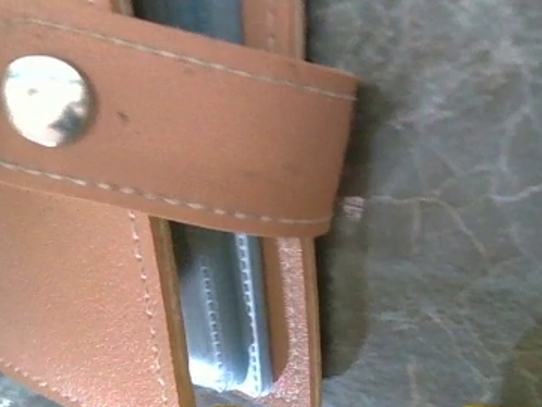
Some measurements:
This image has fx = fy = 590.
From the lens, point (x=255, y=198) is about 7.5 cm away.
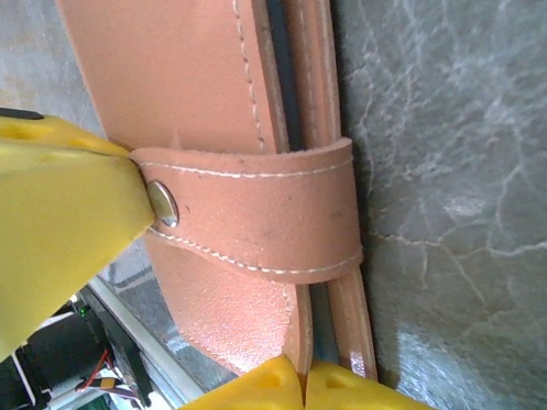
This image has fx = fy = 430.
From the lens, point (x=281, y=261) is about 7.0 cm away.
